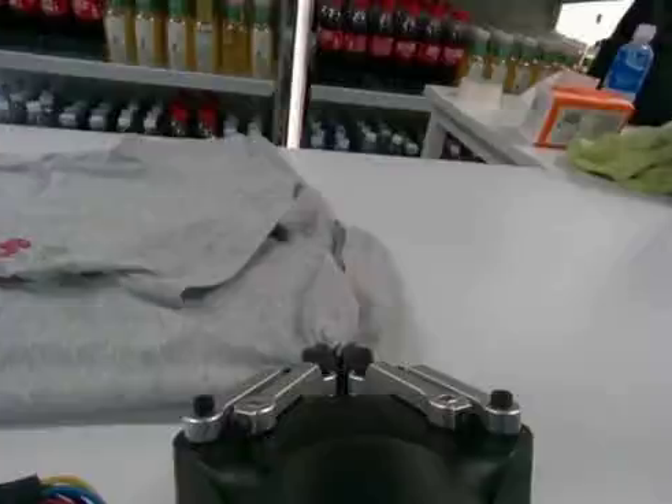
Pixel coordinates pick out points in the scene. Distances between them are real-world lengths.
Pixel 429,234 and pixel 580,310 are 141 millimetres apart.
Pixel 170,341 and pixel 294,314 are 73 millimetres apart.
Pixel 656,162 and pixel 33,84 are 1559 millimetres apart.
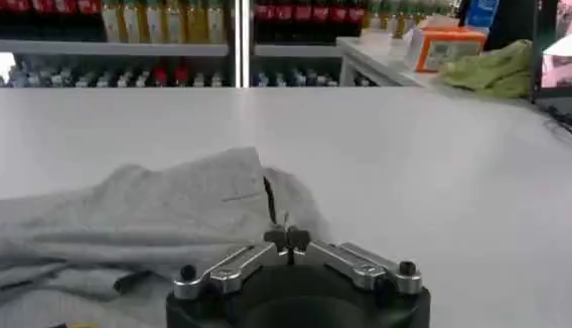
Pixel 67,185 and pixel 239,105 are 268 millimetres apart.
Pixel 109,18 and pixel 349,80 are 874 millimetres apart.
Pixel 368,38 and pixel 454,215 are 889 millimetres apart.
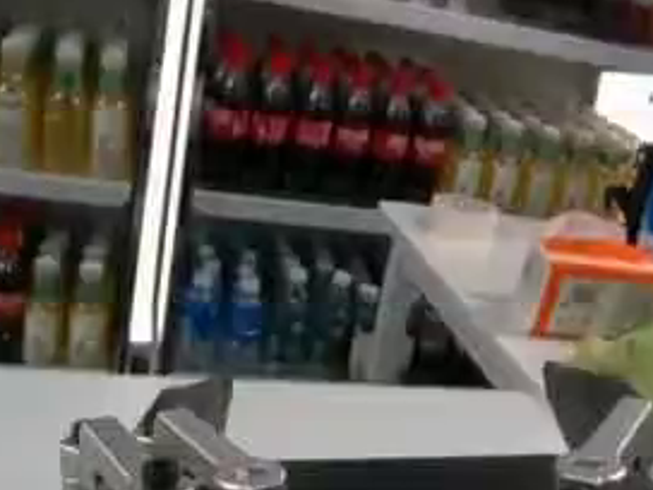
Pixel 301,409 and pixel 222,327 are 812 millimetres apart.
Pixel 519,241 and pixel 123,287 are 641 millimetres apart.
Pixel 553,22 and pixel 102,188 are 846 millimetres apart.
